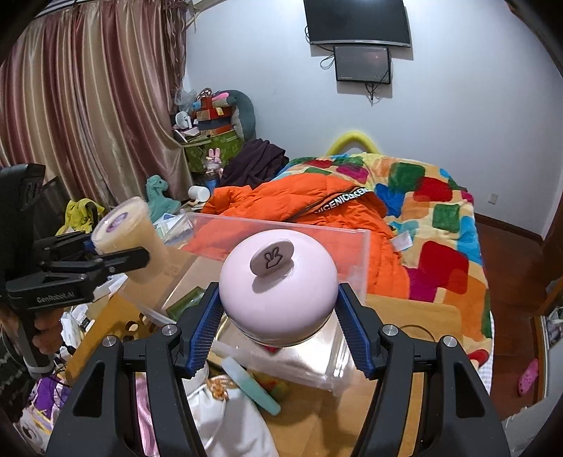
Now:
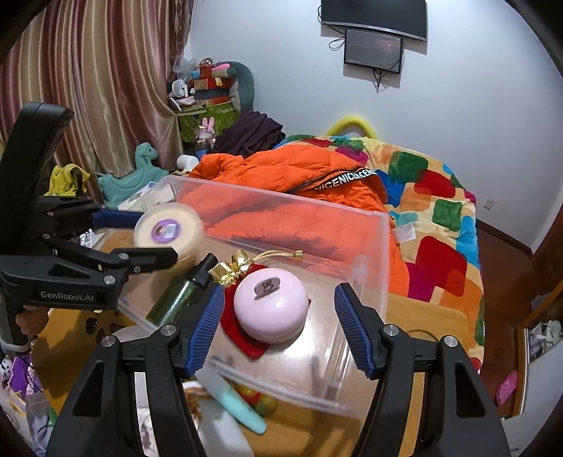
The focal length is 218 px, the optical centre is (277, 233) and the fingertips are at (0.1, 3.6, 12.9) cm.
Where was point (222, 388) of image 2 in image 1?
[243, 377]
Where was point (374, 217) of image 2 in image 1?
[359, 233]
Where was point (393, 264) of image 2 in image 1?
[391, 271]
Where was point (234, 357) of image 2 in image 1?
[252, 352]
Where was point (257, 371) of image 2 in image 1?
[272, 365]
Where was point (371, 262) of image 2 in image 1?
[363, 271]
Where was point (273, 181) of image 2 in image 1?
[277, 210]
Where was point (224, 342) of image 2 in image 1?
[241, 341]
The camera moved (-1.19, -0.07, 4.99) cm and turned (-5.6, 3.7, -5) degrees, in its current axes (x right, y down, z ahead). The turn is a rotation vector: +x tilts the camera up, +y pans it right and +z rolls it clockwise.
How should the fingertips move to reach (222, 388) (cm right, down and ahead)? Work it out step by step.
Match in image 1: (243, 377)
Lens distortion: too large to triangulate
Depth ≈ 11.8 cm
Right of the camera ≈ -3.8 cm
Down from the camera ≈ 10.7 cm
Offset = (right, down, depth) - fingertips = (-3.8, 10.7, 11.8) - (0.1, 3.6, 12.9) = (-3.9, 7.1, -1.1) cm
Between the fingers? no
